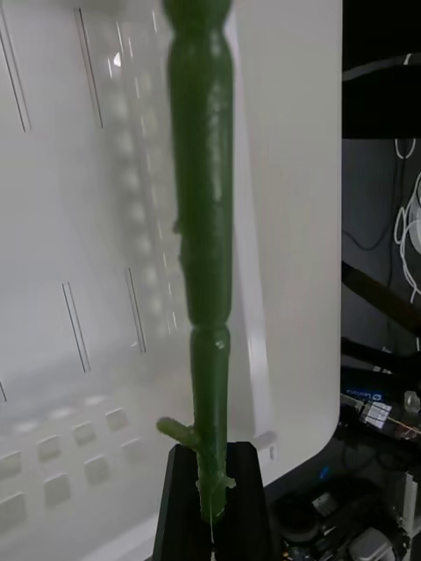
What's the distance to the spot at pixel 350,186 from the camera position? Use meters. 1.256 m
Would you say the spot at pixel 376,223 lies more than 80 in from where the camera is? no
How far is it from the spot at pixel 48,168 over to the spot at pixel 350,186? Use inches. 48.6 in
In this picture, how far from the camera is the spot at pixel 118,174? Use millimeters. 258 mm
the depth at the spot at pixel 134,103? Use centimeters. 24.6 cm
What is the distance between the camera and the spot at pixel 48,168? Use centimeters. 23.4 cm
